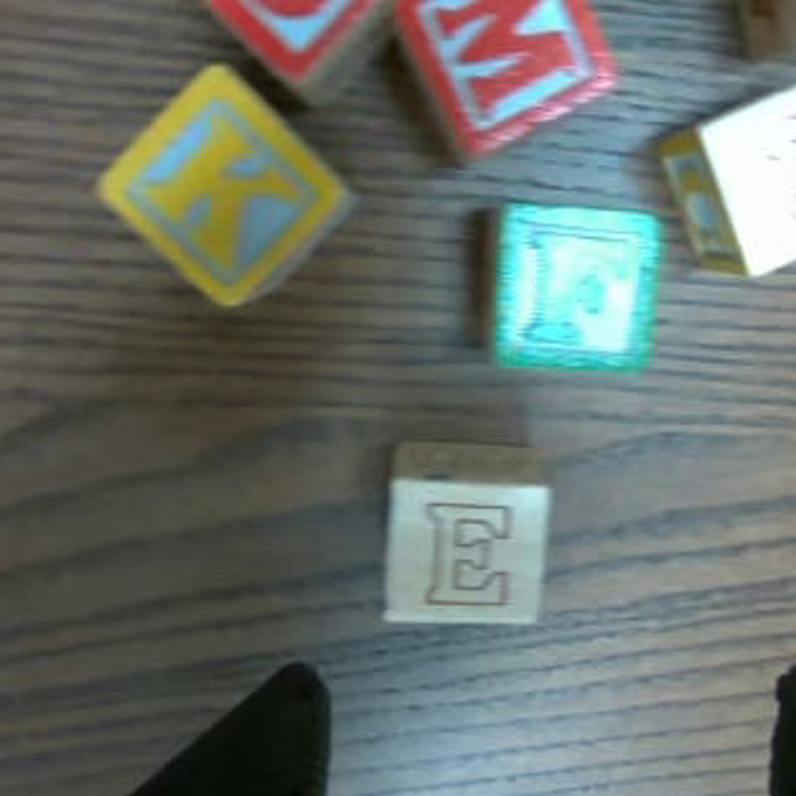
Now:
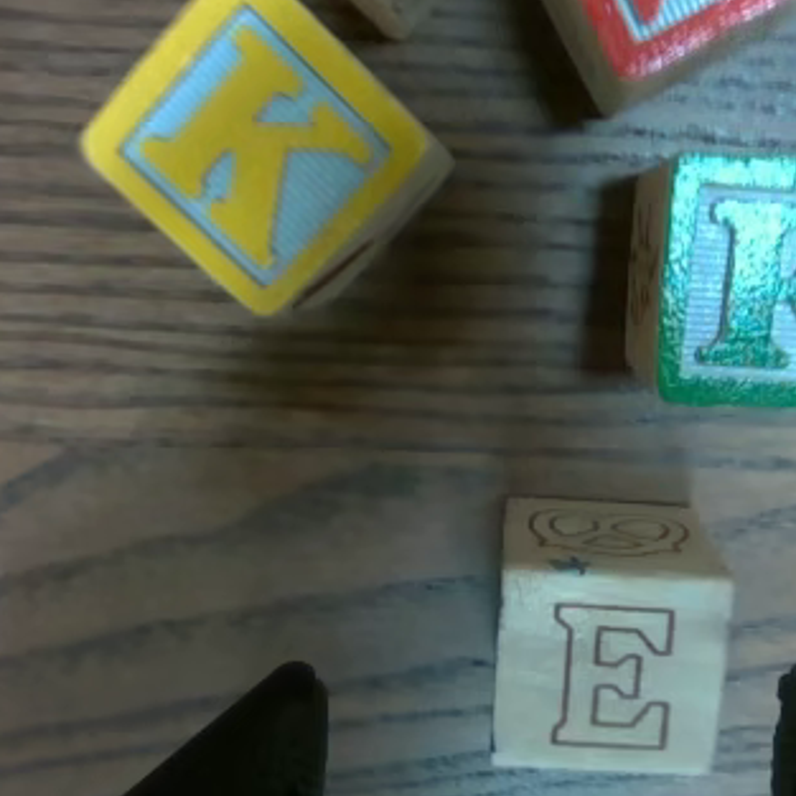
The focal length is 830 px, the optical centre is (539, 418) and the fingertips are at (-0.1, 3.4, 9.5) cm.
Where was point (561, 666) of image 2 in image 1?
[432, 547]
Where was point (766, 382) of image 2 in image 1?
[568, 353]
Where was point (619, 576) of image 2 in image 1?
[472, 484]
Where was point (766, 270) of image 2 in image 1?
[567, 280]
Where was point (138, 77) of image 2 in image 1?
[142, 142]
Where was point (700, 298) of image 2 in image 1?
[525, 297]
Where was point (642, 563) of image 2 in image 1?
[487, 476]
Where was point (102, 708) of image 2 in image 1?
[78, 609]
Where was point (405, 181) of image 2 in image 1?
[327, 215]
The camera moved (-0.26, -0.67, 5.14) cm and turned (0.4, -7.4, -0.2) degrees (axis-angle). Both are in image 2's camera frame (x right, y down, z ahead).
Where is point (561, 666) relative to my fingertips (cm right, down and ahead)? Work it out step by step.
In image 1: (432, 547)
Lens distortion: small
Without the rotation = (432, 547) rotated by (-0.4, 7.4, 0.2) degrees = (539, 552)
Parallax in y = 552 - 666 = -114 px
Pixels from centre = 552 - 418 = 134 px
Depth = (focal length × move down - pixels from centre × move ahead) / parallax = (830 × (-0.67) - 134 × 5.14) / (-114) = (-556.1 - 688.76) / (-114) = -1244.86 / (-114) = 10.9 cm
Right of the camera = (x - centre x) × depth / focal length = (561 - 539) × 10.9 / 830 = 0.3 cm
Down from the camera = (y - centre y) × depth / focal length = (666 - 418) × 10.9 / 830 = 3.3 cm
Offset = (right, down, depth) - fingertips = (0.3, 3.3, 10.9) - (-0.1, 3.4, 9.5) = (0.4, -0.1, 1.4) cm
Between the fingers? maybe
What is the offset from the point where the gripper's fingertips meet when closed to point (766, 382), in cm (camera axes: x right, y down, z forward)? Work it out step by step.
In image 1: (568, 353)
Lens distortion: small
Without the rotation = (568, 353) rotated by (-0.4, 7.4, 0.2) degrees = (677, 358)
Parallax in x = 677 - 766 = -89 px
Pixels from centre = 677 - 539 = 138 px
Depth = (focal length × move right - pixels from centre × move ahead) / parallax = (830 × (-0.26) - 138 × 5.14) / (-89) = (-215.8 - 709.32) / (-89) = -925.12 / (-89) = 10.4 cm
Right of the camera = (x - centre x) × depth / focal length = (766 - 539) × 10.4 / 830 = 2.8 cm
Down from the camera = (y - centre y) × depth / focal length = (382 - 418) × 10.4 / 830 = -0.5 cm
Offset = (right, down, depth) - fingertips = (2.8, -0.5, 10.4) - (-0.1, 3.4, 9.5) = (2.9, -3.9, 0.9) cm
Between the fingers? no
